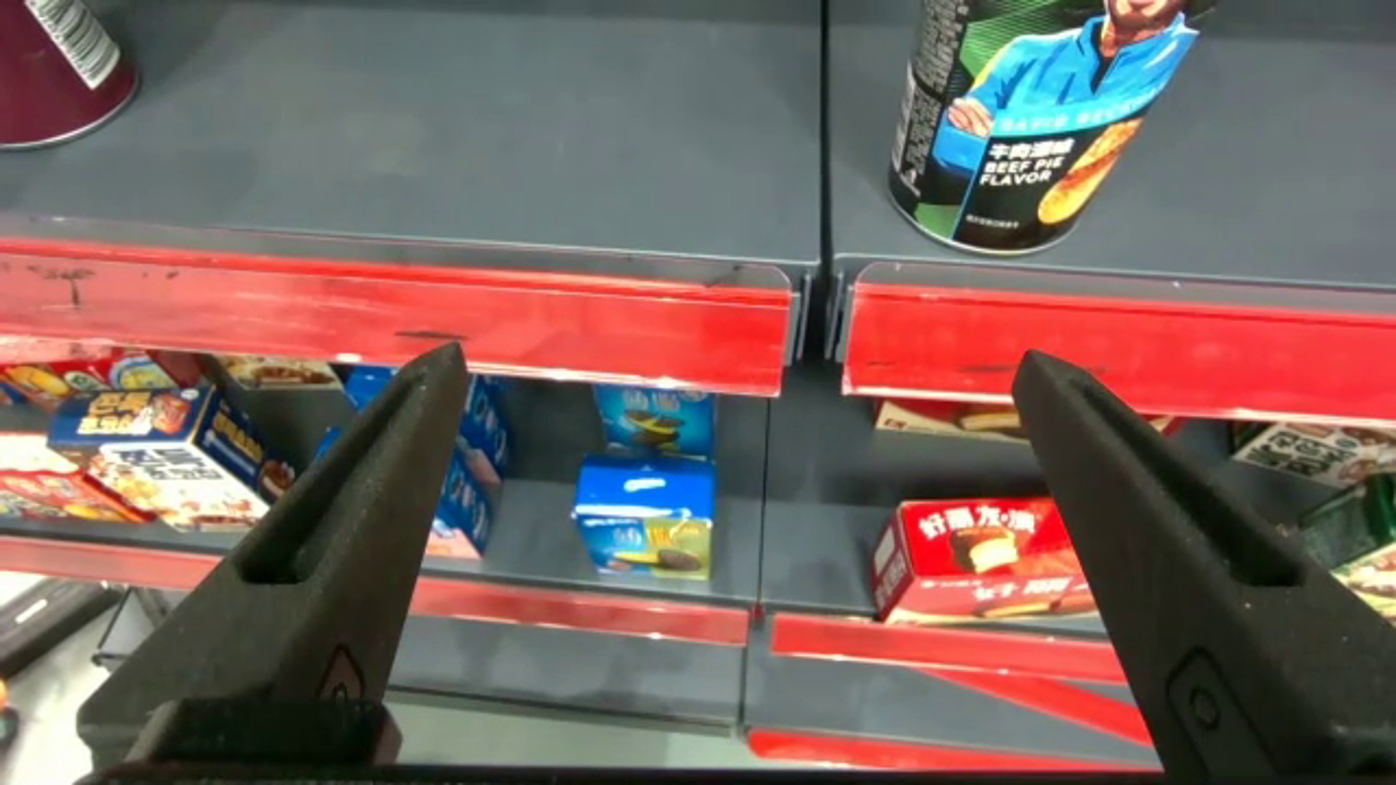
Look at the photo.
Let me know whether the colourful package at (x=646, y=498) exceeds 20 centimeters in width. No.
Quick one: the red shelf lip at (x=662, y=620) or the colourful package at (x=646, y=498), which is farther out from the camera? The red shelf lip.
